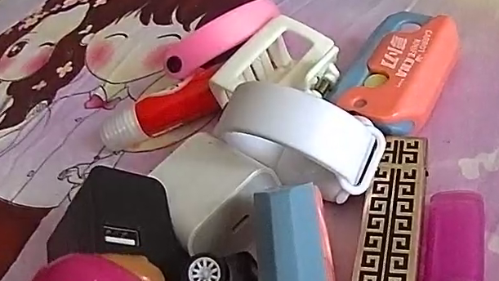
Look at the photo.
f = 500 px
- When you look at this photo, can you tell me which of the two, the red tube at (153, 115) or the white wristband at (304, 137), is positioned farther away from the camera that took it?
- The red tube
